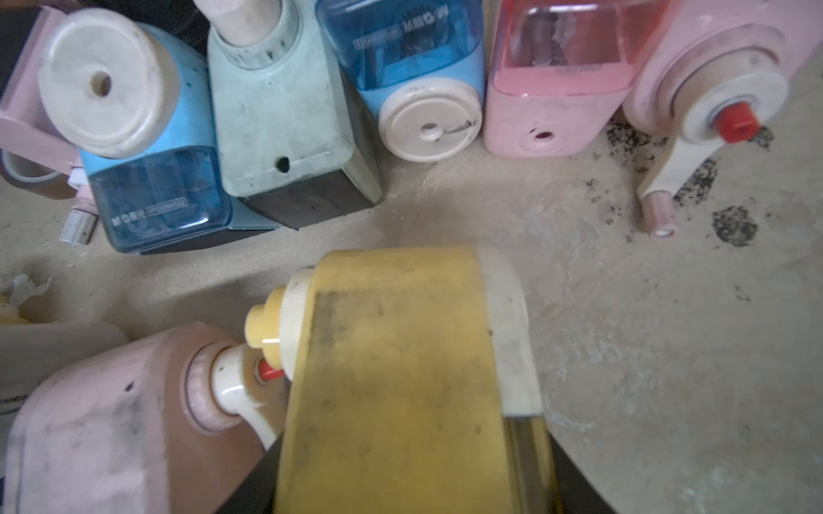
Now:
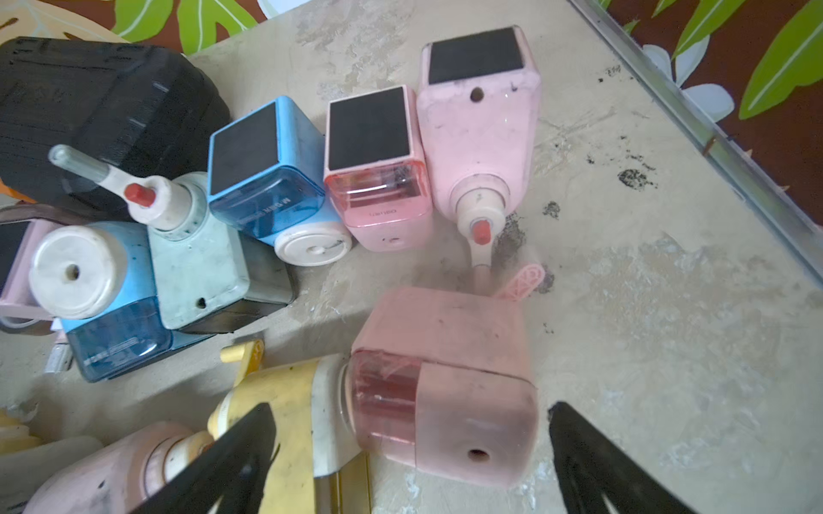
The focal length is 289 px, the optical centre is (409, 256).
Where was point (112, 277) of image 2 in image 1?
[158, 101]
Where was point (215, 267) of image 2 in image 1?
[306, 115]
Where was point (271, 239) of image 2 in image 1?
[381, 96]
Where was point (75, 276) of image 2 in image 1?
[104, 91]
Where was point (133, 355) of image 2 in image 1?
[178, 224]
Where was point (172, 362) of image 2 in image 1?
[215, 255]
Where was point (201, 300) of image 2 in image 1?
[283, 159]
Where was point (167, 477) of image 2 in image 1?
[216, 390]
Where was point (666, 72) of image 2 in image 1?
out of view
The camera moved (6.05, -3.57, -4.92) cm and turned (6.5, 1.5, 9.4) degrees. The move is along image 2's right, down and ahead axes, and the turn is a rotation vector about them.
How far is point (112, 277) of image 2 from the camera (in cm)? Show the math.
Same point in image 1: (158, 101)
Lens distortion: small, but non-square pixels can throw off triangulation
Depth by eye ≈ 15.6 cm
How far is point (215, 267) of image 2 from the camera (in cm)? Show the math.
Same point in image 1: (306, 115)
Lens distortion: small, but non-square pixels can throw off triangulation
Depth by eye ≈ 16.2 cm
